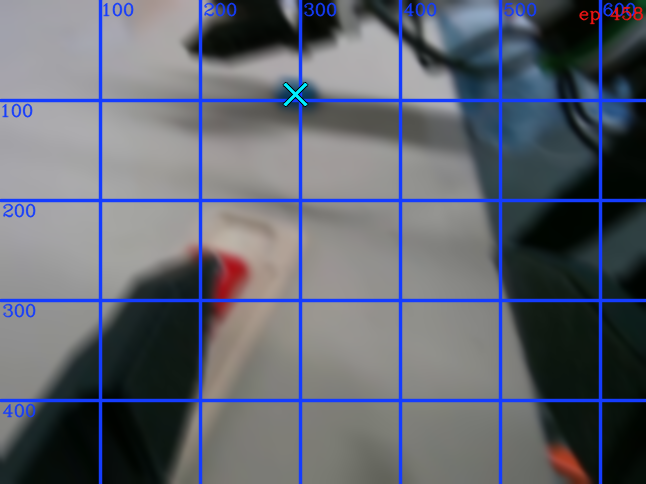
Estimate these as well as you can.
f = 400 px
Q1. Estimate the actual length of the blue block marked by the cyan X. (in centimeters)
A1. approx. 3.4 cm

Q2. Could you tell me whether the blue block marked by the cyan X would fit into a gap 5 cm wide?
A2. yes

